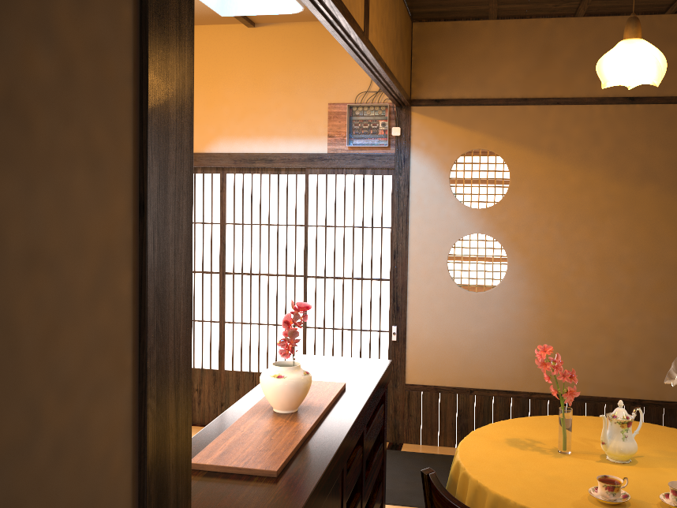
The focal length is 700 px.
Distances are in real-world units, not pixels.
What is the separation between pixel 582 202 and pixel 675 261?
719 millimetres

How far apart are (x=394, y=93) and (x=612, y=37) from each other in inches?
62.2

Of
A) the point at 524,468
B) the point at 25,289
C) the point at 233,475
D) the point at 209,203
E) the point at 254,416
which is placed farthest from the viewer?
the point at 209,203

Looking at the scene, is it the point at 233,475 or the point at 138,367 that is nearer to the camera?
the point at 138,367

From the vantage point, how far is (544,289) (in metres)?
4.86

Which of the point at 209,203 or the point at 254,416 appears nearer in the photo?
the point at 254,416

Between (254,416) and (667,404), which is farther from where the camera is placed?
(667,404)

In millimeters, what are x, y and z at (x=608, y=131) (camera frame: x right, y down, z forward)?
(1832, -832, 4696)

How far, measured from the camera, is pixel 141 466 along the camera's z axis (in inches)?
46.1

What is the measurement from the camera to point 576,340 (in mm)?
4837

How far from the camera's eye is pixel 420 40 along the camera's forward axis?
16.1 ft

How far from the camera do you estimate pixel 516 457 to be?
2.94 metres

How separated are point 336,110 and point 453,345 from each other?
1895 millimetres

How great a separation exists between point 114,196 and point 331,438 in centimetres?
146

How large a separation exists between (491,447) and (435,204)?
88.9 inches

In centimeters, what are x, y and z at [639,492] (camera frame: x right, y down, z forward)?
(111, 88, 259)

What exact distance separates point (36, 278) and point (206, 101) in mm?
4579

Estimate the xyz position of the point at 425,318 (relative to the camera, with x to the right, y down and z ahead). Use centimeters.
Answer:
(63, 46, 504)

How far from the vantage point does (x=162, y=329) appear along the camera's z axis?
3.96ft

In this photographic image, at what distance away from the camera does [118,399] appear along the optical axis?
110cm

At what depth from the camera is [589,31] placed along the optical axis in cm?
468

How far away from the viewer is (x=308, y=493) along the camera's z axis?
188 cm

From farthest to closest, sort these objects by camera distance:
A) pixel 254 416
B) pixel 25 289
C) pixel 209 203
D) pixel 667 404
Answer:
pixel 209 203 → pixel 667 404 → pixel 254 416 → pixel 25 289
